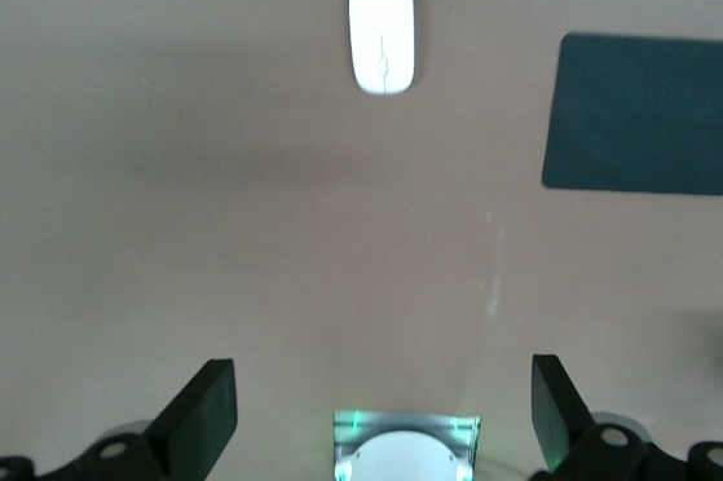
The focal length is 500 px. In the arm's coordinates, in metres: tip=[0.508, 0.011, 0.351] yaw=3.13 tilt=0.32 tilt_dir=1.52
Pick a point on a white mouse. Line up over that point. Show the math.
White mouse: at (380, 1)
Spot straight below the gripper: (410, 95)
Offset right in the picture ~ -0.024 m
Offset up in the picture ~ 0.089 m
Picture right, in the arm's axes = (cos(yaw), sin(yaw)) = (cos(3.13), sin(3.13)) = (-1.000, 0.012)
Picture up, in the arm's axes = (-sin(yaw), cos(yaw)) = (-0.012, -1.000)
Move = offset right * picture right + offset up * picture up = -0.024 * (-1.000, 0.012) + 0.089 * (-0.012, -1.000) = (0.023, -0.089) m
Goal = tip + move = (0.508, 0.011) + (0.023, -0.089) = (0.531, -0.078) m
Distance to move = sqrt(0.023**2 + (-0.089)**2) = 0.092 m
Lined up before moving (within 0.02 m)? 0.092 >= 0.02, so no
